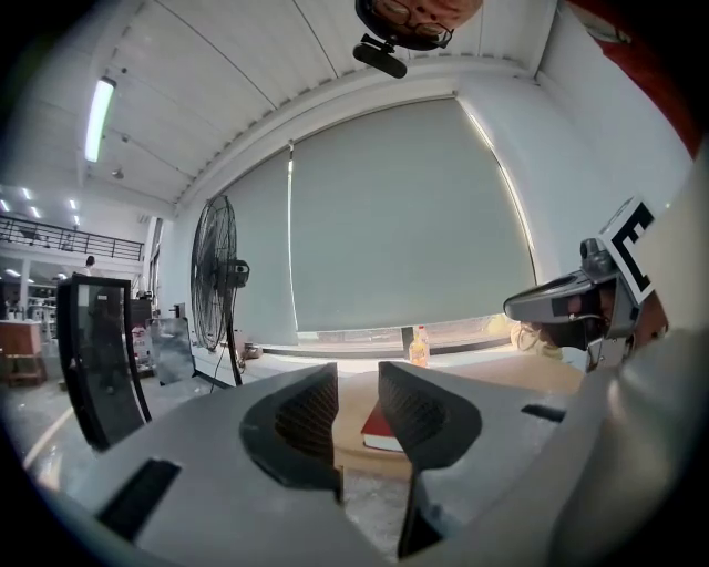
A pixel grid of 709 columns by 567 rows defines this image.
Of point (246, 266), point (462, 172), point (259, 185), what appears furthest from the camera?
point (259, 185)

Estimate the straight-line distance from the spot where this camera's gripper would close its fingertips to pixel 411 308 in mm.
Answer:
965

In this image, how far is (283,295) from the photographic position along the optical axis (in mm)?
1328

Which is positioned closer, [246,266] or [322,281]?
[246,266]

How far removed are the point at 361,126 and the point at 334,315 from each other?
1664 mm

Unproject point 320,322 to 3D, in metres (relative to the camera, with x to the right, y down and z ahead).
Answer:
(-0.260, 0.318, 1.197)

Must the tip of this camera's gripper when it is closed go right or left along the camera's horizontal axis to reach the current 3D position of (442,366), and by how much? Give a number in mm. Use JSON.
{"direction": "right", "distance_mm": 481}

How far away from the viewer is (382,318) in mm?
1057

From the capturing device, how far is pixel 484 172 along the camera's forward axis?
88.5 centimetres

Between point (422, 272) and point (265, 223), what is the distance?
1465 millimetres

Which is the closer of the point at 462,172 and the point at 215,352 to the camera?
the point at 462,172

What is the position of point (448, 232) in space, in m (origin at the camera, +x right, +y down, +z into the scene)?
(0.580, -0.302, 0.959)

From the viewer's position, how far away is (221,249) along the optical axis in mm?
713

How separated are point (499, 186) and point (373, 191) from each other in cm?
89.7

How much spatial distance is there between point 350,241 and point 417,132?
1077mm

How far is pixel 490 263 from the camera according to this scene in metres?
0.87

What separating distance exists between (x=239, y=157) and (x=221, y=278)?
1.84 metres

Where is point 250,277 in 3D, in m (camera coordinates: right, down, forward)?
(-1.024, -0.023, 1.479)

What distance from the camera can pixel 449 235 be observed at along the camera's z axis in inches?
37.65

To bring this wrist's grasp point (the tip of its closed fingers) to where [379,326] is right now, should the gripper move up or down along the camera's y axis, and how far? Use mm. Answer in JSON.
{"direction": "down", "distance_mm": 249}

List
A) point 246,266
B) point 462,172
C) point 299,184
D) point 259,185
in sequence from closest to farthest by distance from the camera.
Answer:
point 246,266 → point 462,172 → point 299,184 → point 259,185

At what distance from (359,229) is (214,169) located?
225.1 cm

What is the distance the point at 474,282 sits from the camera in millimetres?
893

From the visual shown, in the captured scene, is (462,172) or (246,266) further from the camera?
(462,172)

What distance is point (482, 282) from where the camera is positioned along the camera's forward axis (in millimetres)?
878

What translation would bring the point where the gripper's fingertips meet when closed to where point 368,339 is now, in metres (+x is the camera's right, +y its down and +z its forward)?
(0.083, 0.386, 1.077)

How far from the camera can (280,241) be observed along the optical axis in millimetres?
1377
